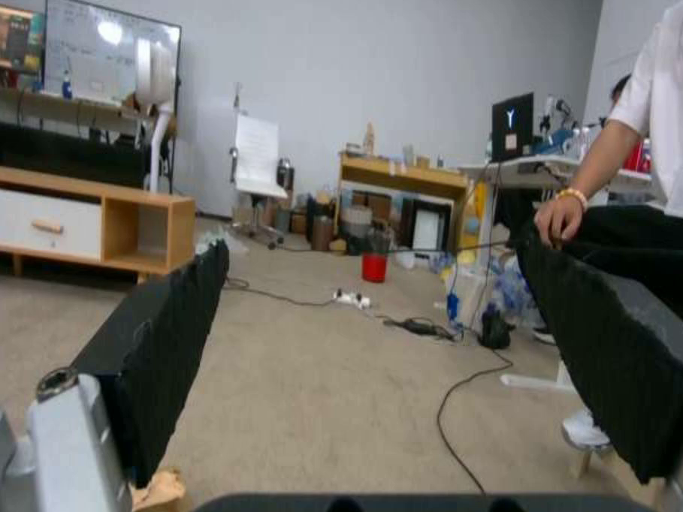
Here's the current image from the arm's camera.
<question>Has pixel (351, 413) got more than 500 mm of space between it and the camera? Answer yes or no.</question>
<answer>Yes</answer>
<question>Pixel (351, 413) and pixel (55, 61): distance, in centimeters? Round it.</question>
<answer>484 cm</answer>
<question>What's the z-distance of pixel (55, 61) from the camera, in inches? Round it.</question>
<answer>164 in</answer>
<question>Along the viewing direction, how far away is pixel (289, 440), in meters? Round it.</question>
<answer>1.02 m</answer>
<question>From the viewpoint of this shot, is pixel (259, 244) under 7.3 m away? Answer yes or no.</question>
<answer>Yes</answer>
